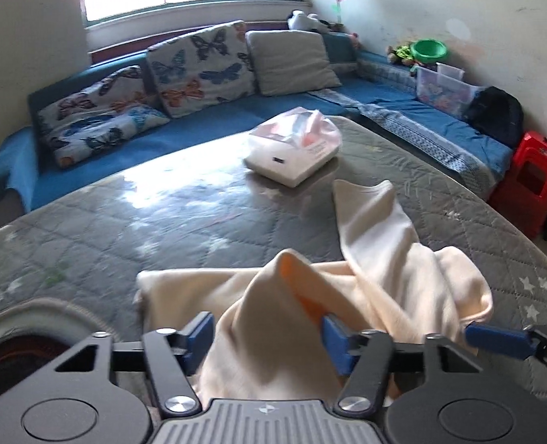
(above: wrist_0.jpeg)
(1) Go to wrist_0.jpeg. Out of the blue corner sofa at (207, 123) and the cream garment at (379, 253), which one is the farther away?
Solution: blue corner sofa
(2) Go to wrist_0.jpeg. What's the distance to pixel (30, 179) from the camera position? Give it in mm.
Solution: 957
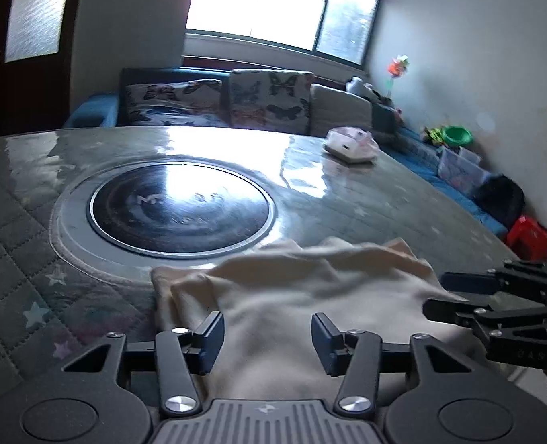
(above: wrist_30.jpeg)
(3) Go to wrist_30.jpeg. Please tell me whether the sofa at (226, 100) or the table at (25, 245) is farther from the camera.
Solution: sofa
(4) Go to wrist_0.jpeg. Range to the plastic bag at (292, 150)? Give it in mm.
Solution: 345
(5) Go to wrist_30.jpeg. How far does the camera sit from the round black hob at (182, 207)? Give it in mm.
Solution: 351
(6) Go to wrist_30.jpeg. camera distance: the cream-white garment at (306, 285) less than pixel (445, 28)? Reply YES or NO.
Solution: YES
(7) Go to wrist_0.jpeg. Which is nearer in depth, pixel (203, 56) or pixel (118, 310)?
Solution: pixel (118, 310)
